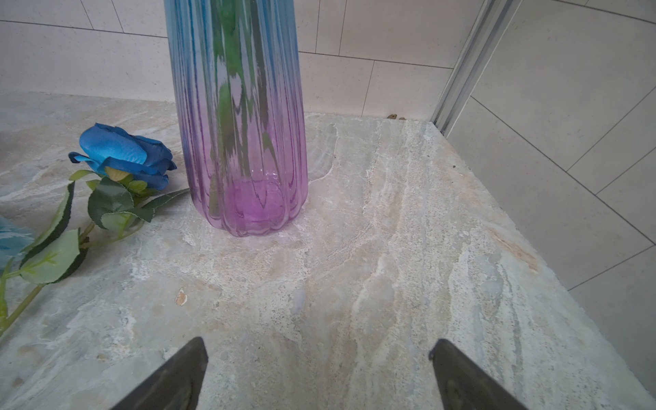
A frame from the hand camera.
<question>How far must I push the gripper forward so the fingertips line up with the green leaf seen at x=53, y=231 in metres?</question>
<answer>About 0.090 m, forward only.</answer>
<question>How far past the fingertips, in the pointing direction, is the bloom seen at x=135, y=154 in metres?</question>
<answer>0.135 m along the approach axis.</answer>
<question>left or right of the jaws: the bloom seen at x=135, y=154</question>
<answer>Left for the bloom seen at x=135, y=154.</answer>
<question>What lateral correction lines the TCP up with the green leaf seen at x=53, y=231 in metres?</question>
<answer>Approximately 0.209 m to the left.</answer>
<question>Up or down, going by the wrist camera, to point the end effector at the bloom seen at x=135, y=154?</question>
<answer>It's up.</answer>
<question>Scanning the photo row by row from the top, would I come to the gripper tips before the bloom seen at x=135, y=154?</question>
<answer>No.</answer>
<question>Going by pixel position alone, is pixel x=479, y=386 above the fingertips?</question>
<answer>No.</answer>
